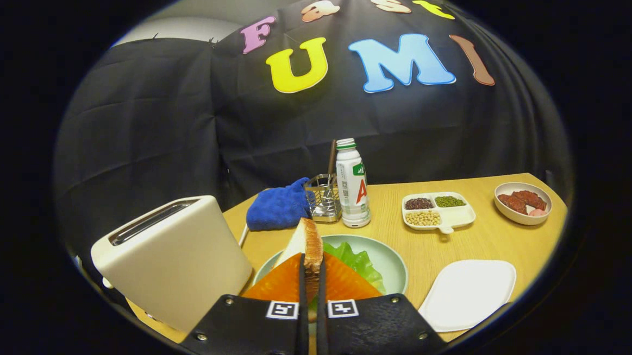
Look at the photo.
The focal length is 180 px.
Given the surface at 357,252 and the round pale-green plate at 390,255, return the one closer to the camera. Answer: round pale-green plate at 390,255
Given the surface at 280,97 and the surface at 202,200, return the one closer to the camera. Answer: surface at 202,200
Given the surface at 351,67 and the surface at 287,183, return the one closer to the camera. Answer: surface at 351,67
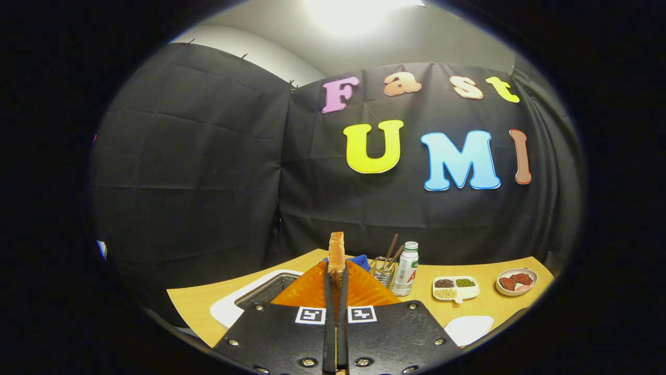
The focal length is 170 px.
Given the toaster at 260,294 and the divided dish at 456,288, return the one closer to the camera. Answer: toaster
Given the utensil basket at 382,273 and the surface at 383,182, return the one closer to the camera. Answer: utensil basket at 382,273
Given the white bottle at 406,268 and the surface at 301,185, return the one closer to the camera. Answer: white bottle at 406,268
